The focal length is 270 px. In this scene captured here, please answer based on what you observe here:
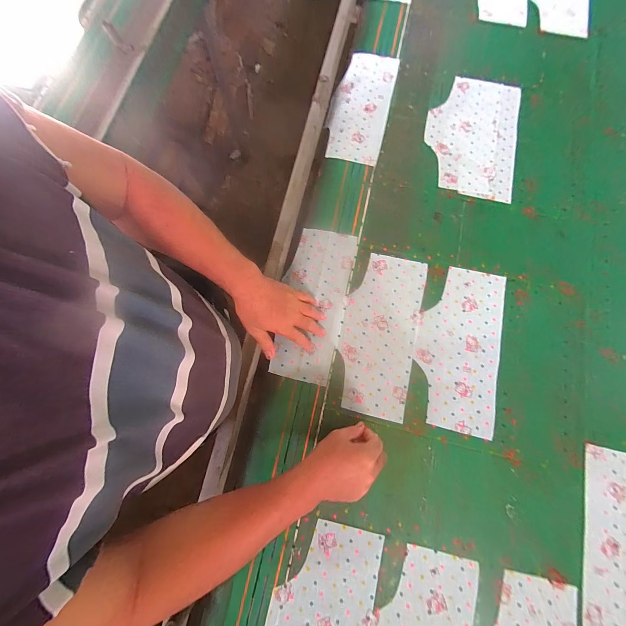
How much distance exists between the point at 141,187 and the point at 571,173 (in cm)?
89.4

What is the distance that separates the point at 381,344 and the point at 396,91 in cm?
64.9

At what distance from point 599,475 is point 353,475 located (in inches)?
18.88

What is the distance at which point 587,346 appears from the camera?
0.554 metres

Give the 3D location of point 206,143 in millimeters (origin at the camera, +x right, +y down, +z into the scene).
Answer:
(-578, -919, 1486)

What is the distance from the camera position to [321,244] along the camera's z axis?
60.3 cm

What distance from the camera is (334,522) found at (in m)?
0.483

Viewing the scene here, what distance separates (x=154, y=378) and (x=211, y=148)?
160.1 centimetres

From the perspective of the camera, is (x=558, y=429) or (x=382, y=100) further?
(x=382, y=100)

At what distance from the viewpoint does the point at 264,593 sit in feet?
1.522

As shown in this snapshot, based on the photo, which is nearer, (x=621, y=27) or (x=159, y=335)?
(x=159, y=335)

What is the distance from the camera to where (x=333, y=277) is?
585mm

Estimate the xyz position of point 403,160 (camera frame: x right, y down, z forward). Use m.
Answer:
(0.212, -0.361, 0.647)

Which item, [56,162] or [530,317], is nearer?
[56,162]

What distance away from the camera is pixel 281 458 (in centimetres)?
49.8

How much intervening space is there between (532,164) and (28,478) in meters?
0.967

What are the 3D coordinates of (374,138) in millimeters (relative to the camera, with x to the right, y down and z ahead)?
(149, -422, 663)

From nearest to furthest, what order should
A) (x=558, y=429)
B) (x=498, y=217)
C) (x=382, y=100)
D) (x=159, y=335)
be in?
(x=159, y=335)
(x=558, y=429)
(x=498, y=217)
(x=382, y=100)

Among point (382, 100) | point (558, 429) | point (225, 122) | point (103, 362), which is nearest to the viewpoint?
point (103, 362)

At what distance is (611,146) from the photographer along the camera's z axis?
2.198ft

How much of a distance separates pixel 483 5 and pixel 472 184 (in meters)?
0.594

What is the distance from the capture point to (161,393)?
306 millimetres

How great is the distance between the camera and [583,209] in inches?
24.67
